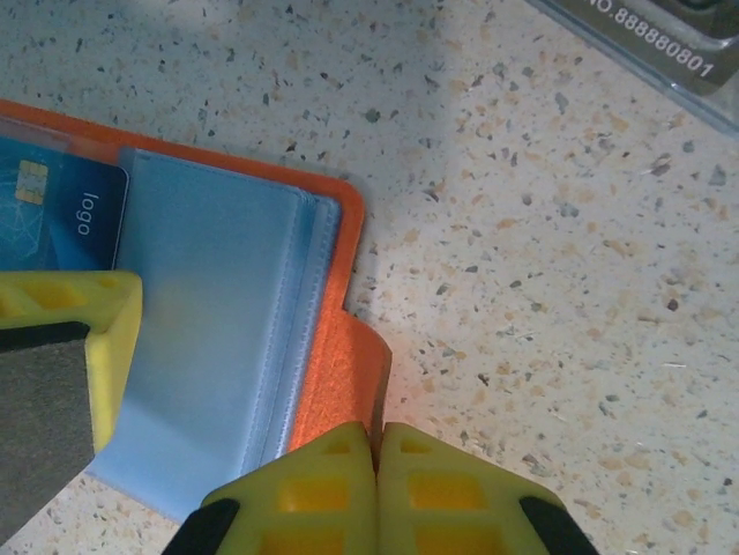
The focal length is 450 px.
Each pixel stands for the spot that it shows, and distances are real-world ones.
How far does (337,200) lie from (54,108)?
10.8 cm

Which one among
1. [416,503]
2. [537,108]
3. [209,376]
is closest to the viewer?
[416,503]

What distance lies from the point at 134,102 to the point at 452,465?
13.4 centimetres

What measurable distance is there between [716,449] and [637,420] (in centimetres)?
1.4

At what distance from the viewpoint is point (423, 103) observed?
0.343 feet

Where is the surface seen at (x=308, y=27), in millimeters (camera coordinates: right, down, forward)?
(-16, -65, 114)

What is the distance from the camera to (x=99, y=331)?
0.276ft

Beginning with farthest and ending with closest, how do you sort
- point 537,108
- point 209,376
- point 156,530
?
point 156,530 → point 209,376 → point 537,108

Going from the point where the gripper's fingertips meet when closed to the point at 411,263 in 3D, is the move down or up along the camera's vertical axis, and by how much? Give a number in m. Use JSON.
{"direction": "up", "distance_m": 0.039}

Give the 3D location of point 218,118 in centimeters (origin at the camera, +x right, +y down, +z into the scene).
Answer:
(-4.2, -4.5, 12.4)

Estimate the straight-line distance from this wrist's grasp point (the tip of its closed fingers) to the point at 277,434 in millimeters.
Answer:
34

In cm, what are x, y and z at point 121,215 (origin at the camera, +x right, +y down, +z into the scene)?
(-6.7, -1.8, 12.0)

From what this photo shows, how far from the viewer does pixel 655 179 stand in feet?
0.292

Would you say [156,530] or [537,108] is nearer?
[537,108]

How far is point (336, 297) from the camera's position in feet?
0.365

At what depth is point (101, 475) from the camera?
14.0 cm

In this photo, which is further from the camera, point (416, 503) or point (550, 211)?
point (550, 211)

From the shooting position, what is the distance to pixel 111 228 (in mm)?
120

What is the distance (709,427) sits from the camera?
8.8 cm

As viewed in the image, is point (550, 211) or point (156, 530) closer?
point (550, 211)

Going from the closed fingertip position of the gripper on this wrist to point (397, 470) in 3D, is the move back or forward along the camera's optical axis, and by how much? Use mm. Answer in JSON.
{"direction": "back", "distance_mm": 22}

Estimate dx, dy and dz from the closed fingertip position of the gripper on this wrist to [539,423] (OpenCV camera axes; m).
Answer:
(0.036, -0.004, 0.005)

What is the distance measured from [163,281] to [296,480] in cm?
7.2

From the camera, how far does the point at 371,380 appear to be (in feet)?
0.357

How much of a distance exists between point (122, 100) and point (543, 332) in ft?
0.447

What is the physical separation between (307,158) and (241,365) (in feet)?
0.181

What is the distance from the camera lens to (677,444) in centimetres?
9.0
